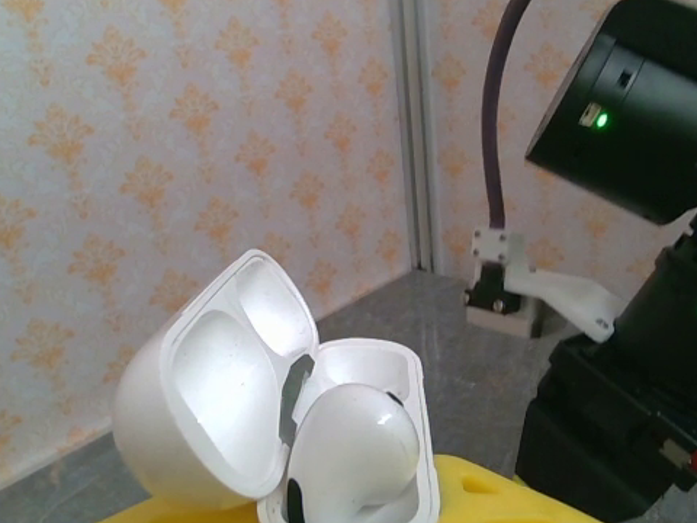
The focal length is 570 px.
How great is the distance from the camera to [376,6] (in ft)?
2.582

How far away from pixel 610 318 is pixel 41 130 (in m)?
0.497

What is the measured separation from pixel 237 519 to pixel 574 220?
0.746m

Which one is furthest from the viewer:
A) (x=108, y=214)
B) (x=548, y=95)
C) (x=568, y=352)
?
(x=548, y=95)

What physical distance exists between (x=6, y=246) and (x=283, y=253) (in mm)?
322

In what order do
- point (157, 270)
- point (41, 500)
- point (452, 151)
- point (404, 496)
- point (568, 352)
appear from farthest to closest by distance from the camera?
point (452, 151) > point (157, 270) > point (41, 500) > point (568, 352) > point (404, 496)

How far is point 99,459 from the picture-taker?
522mm

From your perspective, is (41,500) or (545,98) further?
(545,98)

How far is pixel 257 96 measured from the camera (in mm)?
674

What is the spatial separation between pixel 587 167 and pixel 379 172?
0.647 m

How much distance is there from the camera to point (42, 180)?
0.523m

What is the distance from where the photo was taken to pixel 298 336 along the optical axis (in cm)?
9.0

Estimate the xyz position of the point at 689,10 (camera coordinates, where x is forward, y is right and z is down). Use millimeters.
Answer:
(186, 110, -81)

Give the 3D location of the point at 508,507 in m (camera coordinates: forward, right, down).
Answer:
(0.069, 0.020, 0.030)

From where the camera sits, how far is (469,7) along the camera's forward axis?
749 mm

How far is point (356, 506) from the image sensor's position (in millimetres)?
67

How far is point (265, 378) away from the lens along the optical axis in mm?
78

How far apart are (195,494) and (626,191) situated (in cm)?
19.1

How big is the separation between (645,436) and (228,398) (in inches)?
7.65

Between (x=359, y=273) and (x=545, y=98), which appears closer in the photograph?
(x=545, y=98)

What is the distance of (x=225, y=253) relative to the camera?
67.7 cm

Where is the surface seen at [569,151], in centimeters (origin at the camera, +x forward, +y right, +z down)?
(20.4, 7.9, -3.9)
